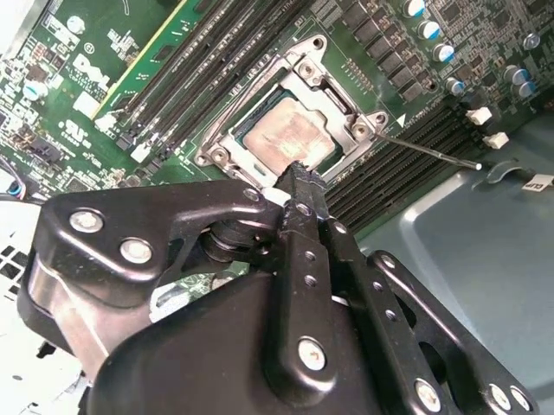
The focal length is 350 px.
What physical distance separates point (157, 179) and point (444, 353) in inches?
7.26

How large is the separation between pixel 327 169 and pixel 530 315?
12.4 centimetres

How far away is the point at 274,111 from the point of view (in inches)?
7.44

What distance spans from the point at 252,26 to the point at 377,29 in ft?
0.21

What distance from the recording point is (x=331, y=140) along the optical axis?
198mm

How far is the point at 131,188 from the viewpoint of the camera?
85 mm

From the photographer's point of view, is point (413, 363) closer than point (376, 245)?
Yes

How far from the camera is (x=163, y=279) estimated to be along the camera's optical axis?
3.60 inches

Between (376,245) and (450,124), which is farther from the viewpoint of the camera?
(376,245)

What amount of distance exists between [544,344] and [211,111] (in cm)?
18.9

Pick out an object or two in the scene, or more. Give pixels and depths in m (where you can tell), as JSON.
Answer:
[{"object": "chip", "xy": [287, 137], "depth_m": 0.196}, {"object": "thin locking lever", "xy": [433, 153]}]

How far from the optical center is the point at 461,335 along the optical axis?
98mm

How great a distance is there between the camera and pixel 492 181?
0.20 m

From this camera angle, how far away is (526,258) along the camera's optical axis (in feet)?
0.52

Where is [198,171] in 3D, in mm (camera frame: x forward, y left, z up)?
(217, 48, 22)

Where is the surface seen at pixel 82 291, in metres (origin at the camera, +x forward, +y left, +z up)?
(0.066, 0.037, -0.017)

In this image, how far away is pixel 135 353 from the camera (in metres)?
0.06

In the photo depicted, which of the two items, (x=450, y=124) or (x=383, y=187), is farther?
(x=383, y=187)
